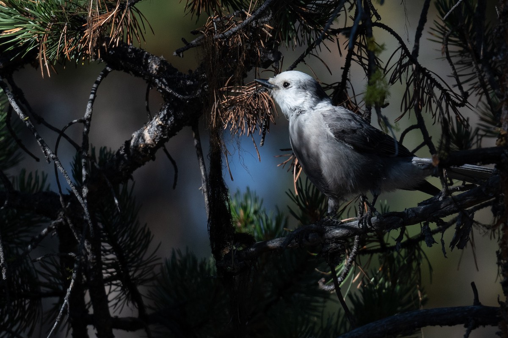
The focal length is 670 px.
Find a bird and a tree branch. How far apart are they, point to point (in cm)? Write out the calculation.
Bird: pixel (346, 145), depth: about 76.9 cm
Tree branch: pixel (377, 224), depth: about 62.5 cm
Gap across the image: about 8.0 cm
Depth gap = 76.9 - 62.5 = 14.4 cm
Straight-line distance = sqrt(gap across the image^2 + depth gap^2) = sqrt(8.0^2 + 14.4^2) = 16.5 cm
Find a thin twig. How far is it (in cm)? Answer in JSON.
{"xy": [86, 139], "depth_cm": 67.9}
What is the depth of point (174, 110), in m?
0.695
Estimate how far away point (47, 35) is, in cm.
65.6
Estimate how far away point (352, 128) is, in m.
0.764
